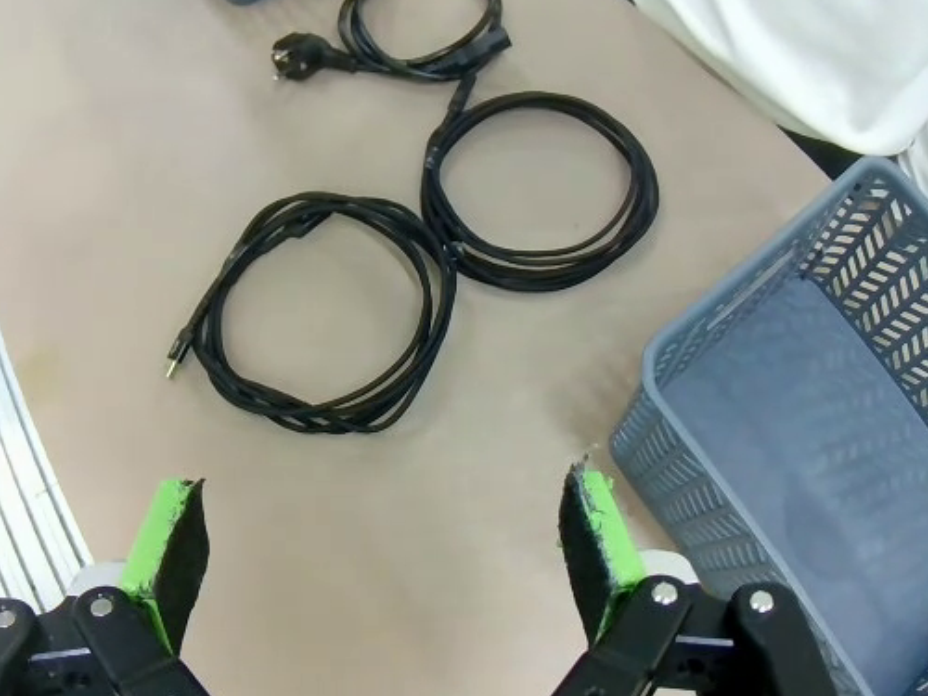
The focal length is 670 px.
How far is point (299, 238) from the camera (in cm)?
46.6
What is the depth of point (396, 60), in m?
0.507
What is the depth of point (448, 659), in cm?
34.3
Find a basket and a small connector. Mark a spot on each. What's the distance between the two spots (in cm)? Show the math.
Basket: at (800, 435), depth ≈ 36.7 cm
Small connector: at (301, 54), depth ≈ 50.7 cm
Gap across the image ≈ 43.5 cm
Depth gap = 50.7 - 36.7 = 14.0 cm
Straight-line distance = sqrt(gap across the image^2 + depth gap^2) = sqrt(43.5^2 + 14.0^2) = 45.7 cm
